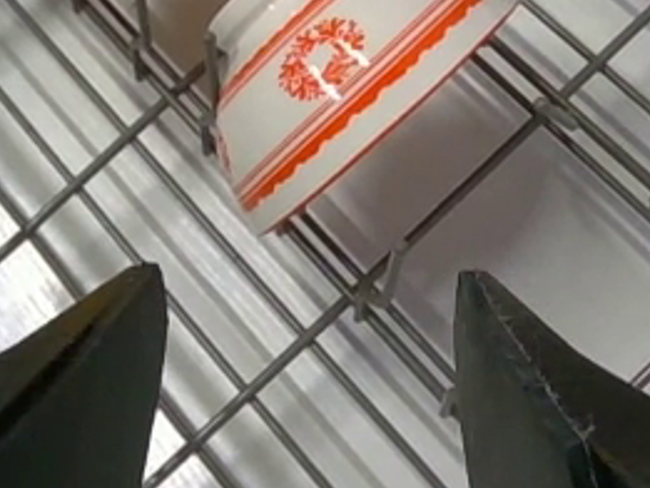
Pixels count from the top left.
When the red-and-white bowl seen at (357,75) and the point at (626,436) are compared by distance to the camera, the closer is the point at (626,436).
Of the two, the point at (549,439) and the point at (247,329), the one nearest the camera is the point at (549,439).
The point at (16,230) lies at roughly 16.6 in from the camera.
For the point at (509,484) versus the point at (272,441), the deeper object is the point at (272,441).
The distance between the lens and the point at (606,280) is 14.4 in.
